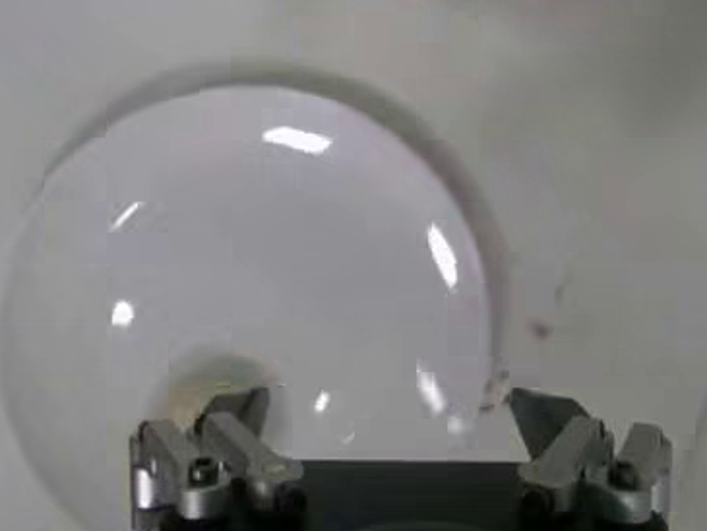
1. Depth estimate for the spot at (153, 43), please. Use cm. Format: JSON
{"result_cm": 40.9}
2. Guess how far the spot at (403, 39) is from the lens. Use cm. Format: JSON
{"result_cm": 43.0}
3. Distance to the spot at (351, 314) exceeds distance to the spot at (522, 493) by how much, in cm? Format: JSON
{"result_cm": 28.6}
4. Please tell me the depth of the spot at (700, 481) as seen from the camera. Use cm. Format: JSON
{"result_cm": 47.4}
